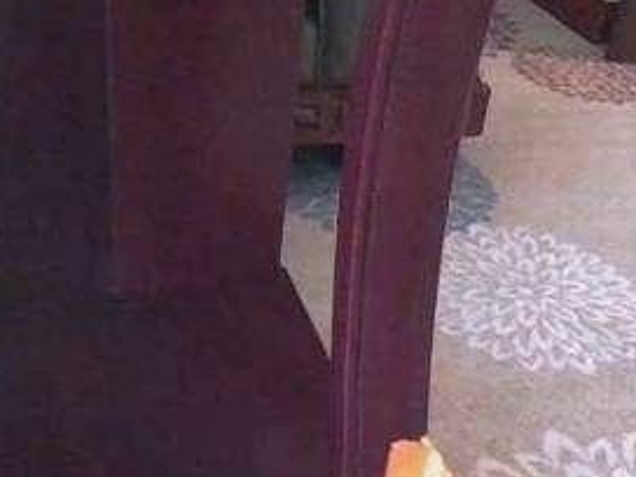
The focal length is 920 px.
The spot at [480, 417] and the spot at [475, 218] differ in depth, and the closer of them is the spot at [480, 417].
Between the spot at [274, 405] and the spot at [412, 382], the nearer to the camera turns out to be the spot at [412, 382].
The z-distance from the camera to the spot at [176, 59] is 89 cm.
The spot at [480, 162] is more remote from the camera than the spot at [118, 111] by 63 cm.
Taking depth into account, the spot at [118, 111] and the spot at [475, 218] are 63 cm apart.
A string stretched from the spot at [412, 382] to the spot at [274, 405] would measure 25 cm.
